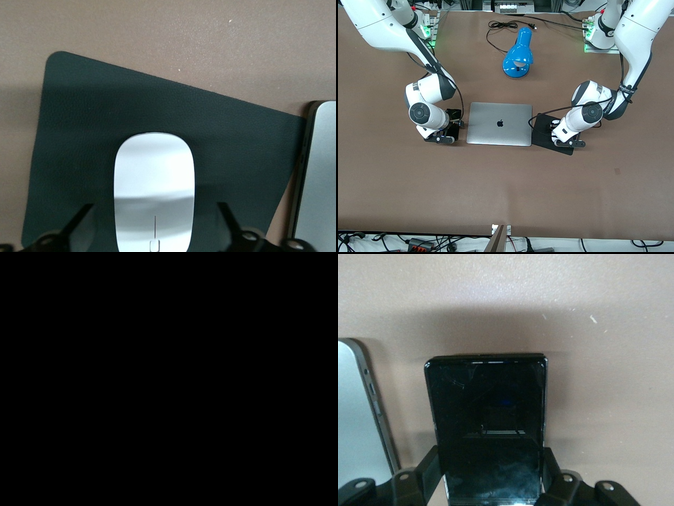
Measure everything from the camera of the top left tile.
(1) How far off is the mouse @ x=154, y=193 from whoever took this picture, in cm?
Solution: 15 centimetres
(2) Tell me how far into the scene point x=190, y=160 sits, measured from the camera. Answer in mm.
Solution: 152 millimetres
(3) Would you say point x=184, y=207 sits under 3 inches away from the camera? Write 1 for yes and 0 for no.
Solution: 0
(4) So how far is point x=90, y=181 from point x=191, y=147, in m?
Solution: 0.08 metres
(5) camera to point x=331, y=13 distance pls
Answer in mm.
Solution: 156 millimetres
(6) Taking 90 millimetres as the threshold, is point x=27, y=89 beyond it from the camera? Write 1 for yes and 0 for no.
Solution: 1
